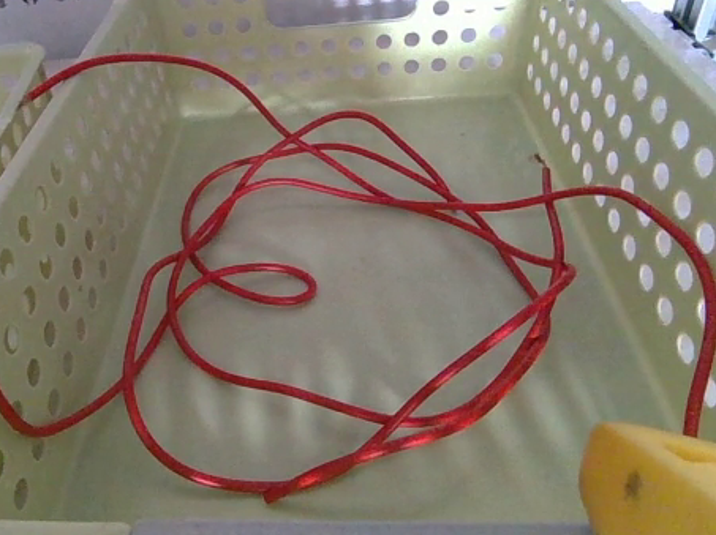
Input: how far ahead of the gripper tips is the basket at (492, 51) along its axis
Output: 0.266 m
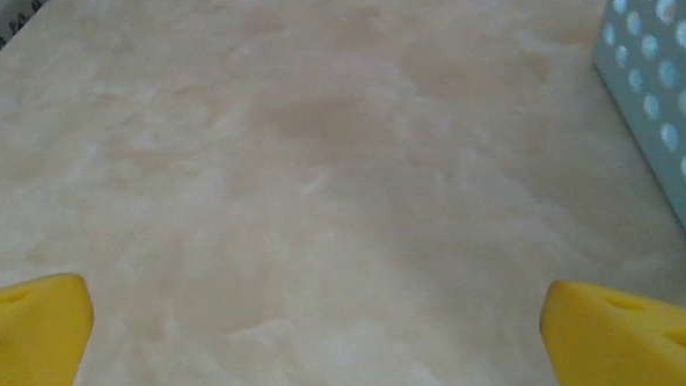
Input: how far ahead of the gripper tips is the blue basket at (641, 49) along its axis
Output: 0.090 m
